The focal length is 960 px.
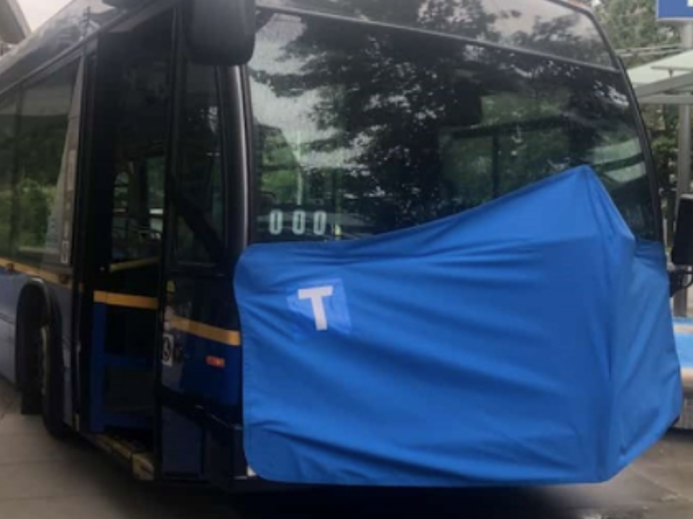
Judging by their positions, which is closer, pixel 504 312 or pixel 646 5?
pixel 504 312

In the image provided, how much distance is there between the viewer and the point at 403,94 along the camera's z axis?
4.81 metres

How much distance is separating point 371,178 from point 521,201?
726 millimetres

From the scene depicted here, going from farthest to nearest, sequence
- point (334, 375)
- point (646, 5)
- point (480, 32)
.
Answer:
point (646, 5) → point (480, 32) → point (334, 375)

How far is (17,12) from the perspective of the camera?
2778 centimetres

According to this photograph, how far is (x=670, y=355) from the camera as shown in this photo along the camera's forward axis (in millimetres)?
5268

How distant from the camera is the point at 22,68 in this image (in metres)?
7.78

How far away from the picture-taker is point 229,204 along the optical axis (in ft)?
14.2

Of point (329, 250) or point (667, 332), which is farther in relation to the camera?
point (667, 332)

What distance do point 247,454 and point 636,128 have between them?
9.83 feet

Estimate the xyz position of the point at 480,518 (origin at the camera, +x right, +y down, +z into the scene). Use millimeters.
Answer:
(771, 1490, 5541)

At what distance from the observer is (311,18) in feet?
15.2

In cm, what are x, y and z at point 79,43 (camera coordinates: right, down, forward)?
(-170, -138, 617)

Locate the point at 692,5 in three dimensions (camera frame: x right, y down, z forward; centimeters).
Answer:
(448, -329, 1255)

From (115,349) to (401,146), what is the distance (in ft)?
7.18

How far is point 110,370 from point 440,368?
2.30 metres

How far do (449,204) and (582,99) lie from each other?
116cm

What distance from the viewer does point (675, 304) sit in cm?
1287

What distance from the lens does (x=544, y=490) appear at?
615 cm

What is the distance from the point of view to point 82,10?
6291mm

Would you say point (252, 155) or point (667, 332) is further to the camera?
point (667, 332)

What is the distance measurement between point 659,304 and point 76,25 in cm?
408

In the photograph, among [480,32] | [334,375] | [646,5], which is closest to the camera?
[334,375]
